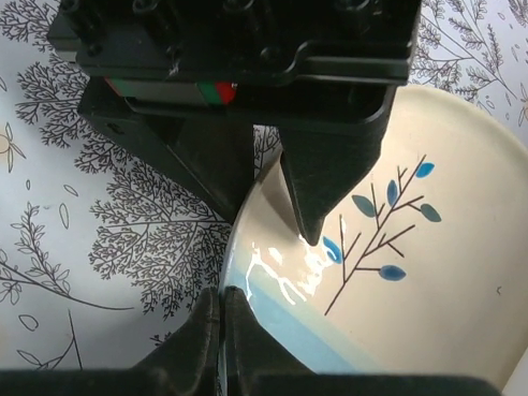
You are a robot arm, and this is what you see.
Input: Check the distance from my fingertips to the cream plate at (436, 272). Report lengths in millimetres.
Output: 108 mm.
